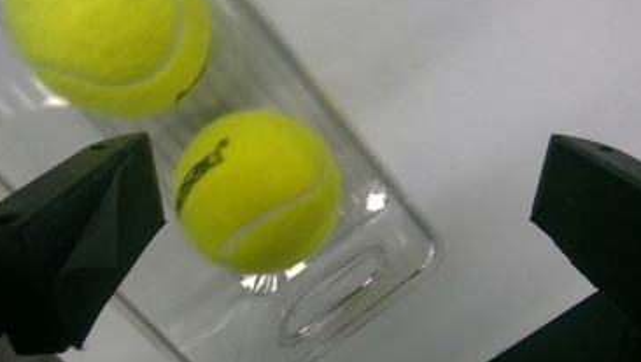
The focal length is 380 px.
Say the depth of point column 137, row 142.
Depth: 8.1 centimetres.
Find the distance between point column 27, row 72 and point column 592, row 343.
Approximately 33.9 centimetres.
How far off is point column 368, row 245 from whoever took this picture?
About 20.7 centimetres.
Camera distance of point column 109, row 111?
The camera is 14.4 centimetres from point column 109, row 111.
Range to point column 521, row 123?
19.4 centimetres or so.
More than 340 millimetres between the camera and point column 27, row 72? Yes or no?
no
